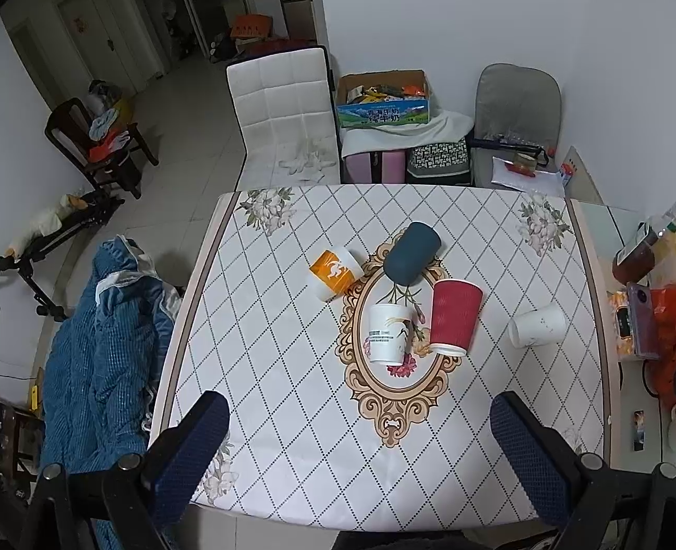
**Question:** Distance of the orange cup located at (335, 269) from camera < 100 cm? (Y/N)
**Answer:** Y

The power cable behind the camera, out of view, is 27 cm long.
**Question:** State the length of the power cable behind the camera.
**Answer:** 27 cm

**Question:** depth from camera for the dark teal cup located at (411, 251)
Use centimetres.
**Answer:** 58.3

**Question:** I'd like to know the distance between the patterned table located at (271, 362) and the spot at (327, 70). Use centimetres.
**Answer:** 108.3

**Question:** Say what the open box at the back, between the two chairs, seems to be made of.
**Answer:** It seems to be made of cardboard.

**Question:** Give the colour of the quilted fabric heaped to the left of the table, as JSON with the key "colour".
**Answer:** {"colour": "blue"}

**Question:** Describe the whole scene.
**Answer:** An indoor room is seen from above, with a covered table in the middle holding several cups, some of them lying on their sides. Chairs and assorted belongings stand around the table, and more household items are crowded along the right edge. Two dark gripper jaws reach in from the bottom corners.

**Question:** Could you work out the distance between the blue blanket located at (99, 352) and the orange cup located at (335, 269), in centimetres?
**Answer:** 92.4

